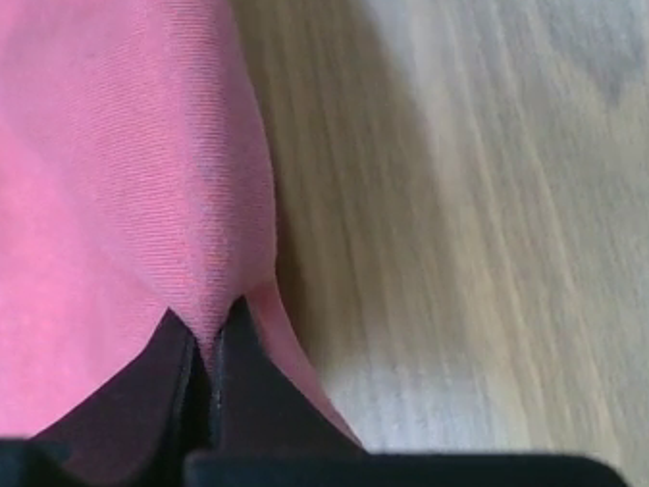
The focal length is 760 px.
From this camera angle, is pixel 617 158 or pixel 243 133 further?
pixel 617 158

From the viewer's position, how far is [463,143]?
8.53 inches

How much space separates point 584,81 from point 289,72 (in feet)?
0.270

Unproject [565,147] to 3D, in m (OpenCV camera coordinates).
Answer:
(0.065, -0.026, 0.211)

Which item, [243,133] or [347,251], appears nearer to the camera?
[243,133]

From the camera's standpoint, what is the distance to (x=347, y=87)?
22.3 centimetres

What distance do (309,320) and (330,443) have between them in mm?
152

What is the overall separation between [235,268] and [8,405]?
13.8 centimetres

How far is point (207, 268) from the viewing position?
0.127 m

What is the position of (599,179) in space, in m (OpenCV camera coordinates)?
(0.073, -0.017, 0.209)

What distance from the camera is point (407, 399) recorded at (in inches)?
8.92

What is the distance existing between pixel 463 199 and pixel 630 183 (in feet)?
0.141

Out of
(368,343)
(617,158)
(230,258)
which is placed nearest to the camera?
(230,258)

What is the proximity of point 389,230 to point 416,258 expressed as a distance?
11mm

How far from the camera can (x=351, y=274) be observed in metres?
0.227

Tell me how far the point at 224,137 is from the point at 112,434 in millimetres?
64

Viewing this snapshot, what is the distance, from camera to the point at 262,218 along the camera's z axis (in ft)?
0.461

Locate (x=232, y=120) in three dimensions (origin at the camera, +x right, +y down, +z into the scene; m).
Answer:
(-0.017, -0.022, 0.133)

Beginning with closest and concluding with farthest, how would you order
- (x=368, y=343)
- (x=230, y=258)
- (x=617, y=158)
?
(x=230, y=258) → (x=617, y=158) → (x=368, y=343)

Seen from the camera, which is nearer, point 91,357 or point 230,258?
point 230,258

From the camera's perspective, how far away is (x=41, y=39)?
7.73 inches

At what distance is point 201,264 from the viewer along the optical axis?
12.7 centimetres

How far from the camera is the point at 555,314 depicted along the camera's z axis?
0.704ft
